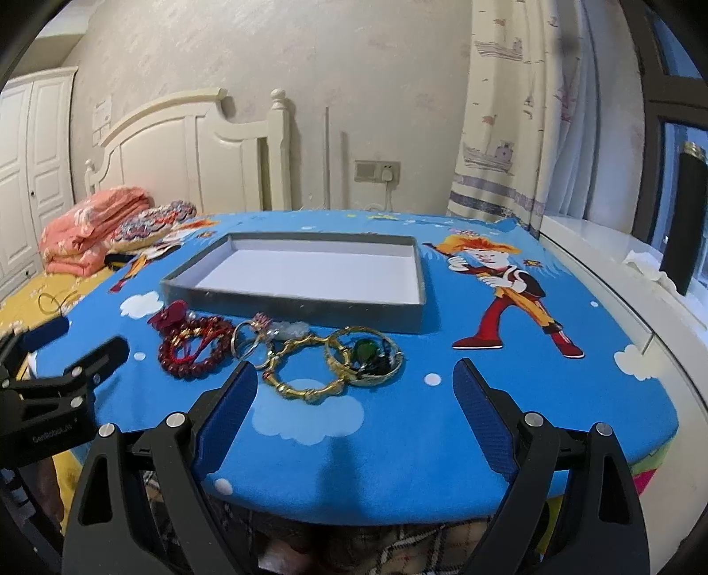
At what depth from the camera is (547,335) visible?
0.765 ft

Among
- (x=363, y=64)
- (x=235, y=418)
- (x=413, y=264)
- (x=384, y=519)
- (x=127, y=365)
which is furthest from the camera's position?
(x=363, y=64)

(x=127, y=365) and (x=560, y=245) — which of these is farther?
(x=560, y=245)

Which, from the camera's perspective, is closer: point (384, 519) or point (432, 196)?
point (384, 519)

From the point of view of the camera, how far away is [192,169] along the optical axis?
100.5 cm

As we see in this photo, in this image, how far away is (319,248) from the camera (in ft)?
1.286

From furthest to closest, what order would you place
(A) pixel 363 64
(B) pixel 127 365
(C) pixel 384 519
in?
(A) pixel 363 64 > (B) pixel 127 365 > (C) pixel 384 519

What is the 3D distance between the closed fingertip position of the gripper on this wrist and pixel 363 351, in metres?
0.090

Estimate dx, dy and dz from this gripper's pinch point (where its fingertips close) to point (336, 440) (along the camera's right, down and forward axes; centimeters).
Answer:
(-1.3, 5.7, 2.4)

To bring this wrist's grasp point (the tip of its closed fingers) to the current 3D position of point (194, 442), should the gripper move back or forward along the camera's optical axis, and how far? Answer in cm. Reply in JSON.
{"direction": "back", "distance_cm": 7.1}

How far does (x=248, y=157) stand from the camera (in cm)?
96.2

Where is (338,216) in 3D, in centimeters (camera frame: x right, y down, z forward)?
(-3.8, -16.3, 57.3)

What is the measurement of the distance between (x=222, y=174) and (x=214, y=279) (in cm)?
93.1

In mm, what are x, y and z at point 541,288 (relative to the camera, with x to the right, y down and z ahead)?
(258, -5, 318)

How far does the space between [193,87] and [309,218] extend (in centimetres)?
107.7

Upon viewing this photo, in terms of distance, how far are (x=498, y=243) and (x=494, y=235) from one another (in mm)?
48

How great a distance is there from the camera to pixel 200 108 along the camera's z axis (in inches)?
33.50

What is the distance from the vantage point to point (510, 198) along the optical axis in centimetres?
65.7

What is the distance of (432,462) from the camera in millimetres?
137

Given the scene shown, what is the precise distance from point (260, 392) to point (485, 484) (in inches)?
6.56

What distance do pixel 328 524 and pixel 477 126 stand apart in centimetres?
88.0

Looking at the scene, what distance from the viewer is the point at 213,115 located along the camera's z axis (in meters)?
0.870

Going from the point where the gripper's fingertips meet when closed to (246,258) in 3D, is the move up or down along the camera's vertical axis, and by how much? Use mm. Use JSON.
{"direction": "up", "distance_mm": 88}

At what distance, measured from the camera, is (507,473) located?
0.056 m

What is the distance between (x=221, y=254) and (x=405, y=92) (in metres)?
0.919

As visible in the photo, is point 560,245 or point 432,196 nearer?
point 560,245

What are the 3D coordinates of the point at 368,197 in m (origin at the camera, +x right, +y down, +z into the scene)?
(0.049, -0.378, 1.052)
